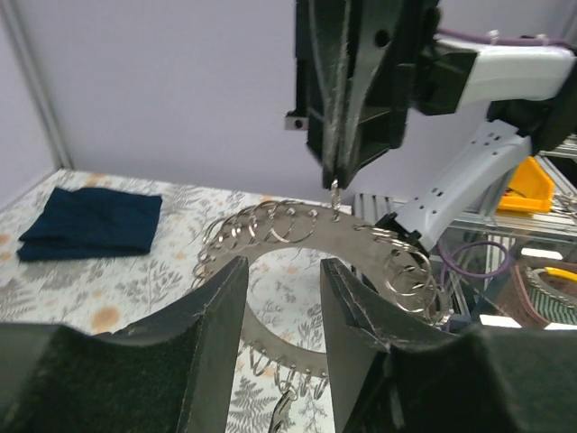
[request] From the camera, how far is point x=243, y=274?
[reply] About 12.9 centimeters.
[request] Of point x=381, y=85 and point x=287, y=35, which one is farther from the camera?
[reply] Point x=287, y=35.
[request] Estimate the camera's range to point x=311, y=72.
[reply] About 20.6 centimeters.
